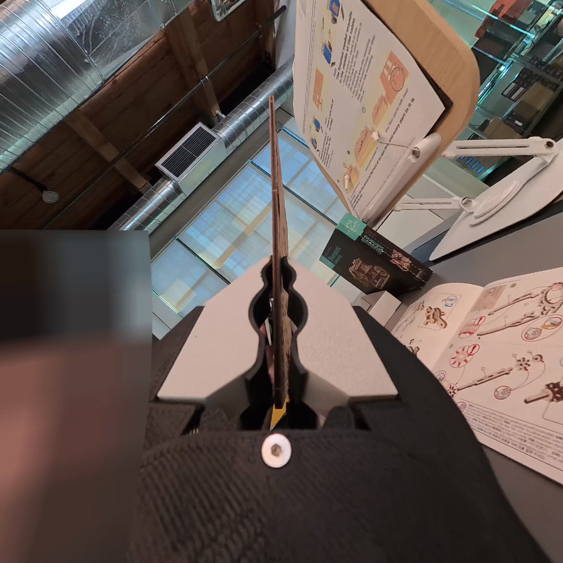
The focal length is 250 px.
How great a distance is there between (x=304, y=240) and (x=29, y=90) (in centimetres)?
270.7

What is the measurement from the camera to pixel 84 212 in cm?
275.6

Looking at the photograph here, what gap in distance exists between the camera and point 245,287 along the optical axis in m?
0.105

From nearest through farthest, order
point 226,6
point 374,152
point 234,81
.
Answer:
point 374,152 → point 226,6 → point 234,81

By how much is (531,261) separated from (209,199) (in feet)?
11.918

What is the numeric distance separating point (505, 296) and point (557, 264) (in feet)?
0.128

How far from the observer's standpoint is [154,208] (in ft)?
8.713

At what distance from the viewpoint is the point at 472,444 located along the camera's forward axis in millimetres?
55

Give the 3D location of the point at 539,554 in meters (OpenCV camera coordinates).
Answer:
(0.043, 0.045, 0.041)

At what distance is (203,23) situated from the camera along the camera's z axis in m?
2.471

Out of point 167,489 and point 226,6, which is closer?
point 167,489

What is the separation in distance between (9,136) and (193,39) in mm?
1771

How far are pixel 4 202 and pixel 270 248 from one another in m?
2.587

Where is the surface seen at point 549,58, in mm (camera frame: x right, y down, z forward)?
(3103, -2583, 2842)

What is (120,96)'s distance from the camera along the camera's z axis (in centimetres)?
232.2

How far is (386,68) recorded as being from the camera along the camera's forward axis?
0.912 feet

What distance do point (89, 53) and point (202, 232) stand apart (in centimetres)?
212.3

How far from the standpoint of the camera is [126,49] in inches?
61.14

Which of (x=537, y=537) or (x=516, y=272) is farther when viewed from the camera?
(x=516, y=272)

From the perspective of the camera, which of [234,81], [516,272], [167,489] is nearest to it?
[167,489]

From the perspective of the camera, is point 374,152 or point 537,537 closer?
point 537,537

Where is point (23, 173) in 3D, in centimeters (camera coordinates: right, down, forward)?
(-220.1, -91.8, 210.6)

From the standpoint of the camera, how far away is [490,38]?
299.4 cm
